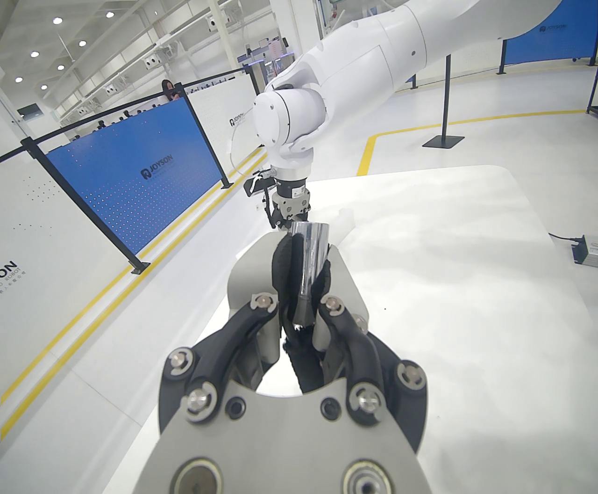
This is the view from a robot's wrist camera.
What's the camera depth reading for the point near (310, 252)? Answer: 0.109 metres
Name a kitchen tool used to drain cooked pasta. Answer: A colander
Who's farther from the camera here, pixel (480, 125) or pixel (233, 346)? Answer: pixel (480, 125)
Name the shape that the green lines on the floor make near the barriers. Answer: The floor lines are yellow, not green; they form straight stripes.
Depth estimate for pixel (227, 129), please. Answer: 2.930 metres
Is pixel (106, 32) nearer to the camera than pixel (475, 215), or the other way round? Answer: pixel (475, 215)
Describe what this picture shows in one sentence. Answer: A gripper holds a shiny metallic object above a white table, with a white robot arm opposite and barriers and floor markings in the background.
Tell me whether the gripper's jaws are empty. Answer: No, they are holding a shiny metallic object.
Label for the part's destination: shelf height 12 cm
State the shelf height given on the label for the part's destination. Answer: 12 cm
